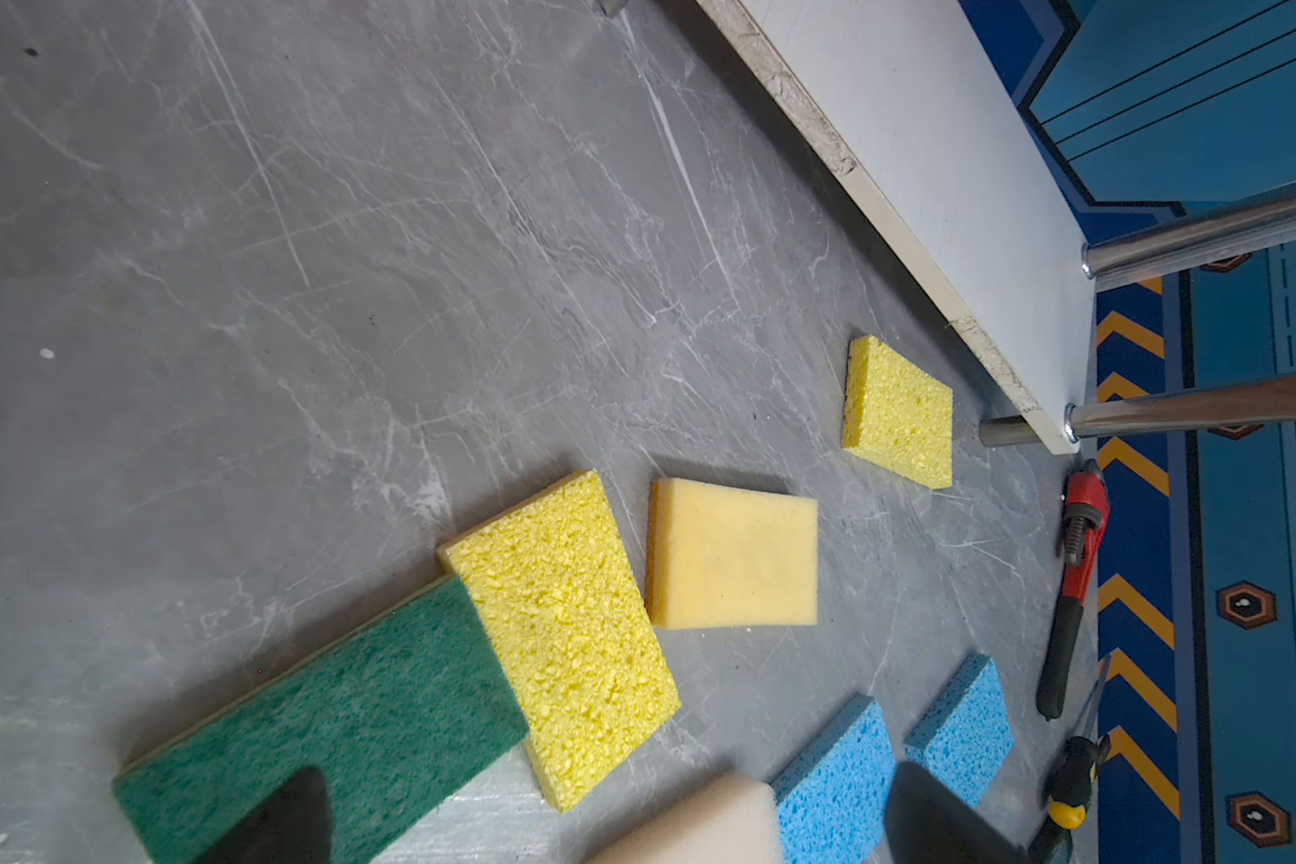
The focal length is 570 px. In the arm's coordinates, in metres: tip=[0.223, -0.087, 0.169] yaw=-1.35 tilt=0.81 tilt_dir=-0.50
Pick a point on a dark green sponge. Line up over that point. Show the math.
Dark green sponge: pixel (395, 709)
Going straight down, the gripper lands at: (397, 660)
Error right in the picture ≈ -0.001 m
Error up in the picture ≈ -0.016 m
Picture right, in the arm's axes = (cos(yaw), sin(yaw)) = (cos(-1.35), sin(-1.35)) = (0.219, -0.976)
Picture up, in the arm's axes = (-sin(yaw), cos(yaw)) = (0.976, 0.219)
Move = error right * picture right + error up * picture up = -0.001 * (0.219, -0.976) + (-0.016) * (0.976, 0.219) = (-0.016, -0.003) m
Goal = tip + move = (0.223, -0.087) + (-0.016, -0.003) = (0.207, -0.090) m
Length of the move = sqrt((-0.016)^2 + (-0.003)^2) = 0.016 m
Lined up already (within 0.02 m)? 0.016 < 0.02, so yes
